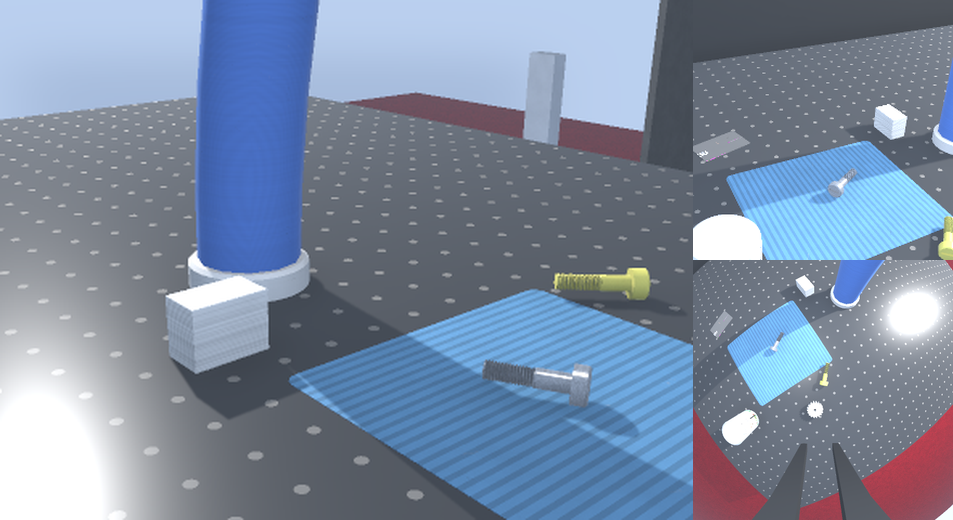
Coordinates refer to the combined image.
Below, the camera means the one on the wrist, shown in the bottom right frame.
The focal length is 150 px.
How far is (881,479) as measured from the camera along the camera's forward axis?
1.42m

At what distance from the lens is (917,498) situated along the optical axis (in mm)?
1551

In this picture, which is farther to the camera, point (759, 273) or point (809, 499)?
point (809, 499)

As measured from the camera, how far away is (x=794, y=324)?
39.7cm

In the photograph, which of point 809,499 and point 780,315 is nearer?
point 780,315

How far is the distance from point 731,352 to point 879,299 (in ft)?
1.69

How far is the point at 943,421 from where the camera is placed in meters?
1.39

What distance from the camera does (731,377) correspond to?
0.40 metres

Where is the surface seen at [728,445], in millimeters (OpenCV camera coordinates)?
(-340, 200, 430)

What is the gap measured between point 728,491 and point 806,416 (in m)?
1.95

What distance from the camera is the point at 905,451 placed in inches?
54.63

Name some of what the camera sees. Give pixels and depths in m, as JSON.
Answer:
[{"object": "block", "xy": [805, 286], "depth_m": 0.346}, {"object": "can", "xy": [740, 427], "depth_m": 0.306}, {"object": "gear", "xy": [815, 411], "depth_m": 0.414}, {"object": "card", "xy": [721, 324], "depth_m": 0.377}, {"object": "bolt", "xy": [825, 375], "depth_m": 0.405}]

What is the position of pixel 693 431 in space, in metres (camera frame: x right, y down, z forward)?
(-1.502, 0.485, 1.204)

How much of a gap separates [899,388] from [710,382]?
0.64 meters

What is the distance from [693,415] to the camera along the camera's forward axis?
118.2 cm

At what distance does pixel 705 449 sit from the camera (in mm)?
1240

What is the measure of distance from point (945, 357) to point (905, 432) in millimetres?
349
